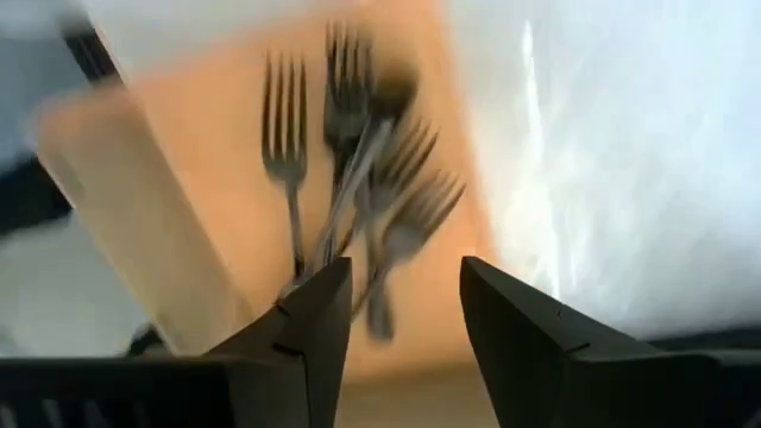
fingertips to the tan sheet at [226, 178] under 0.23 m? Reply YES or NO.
YES
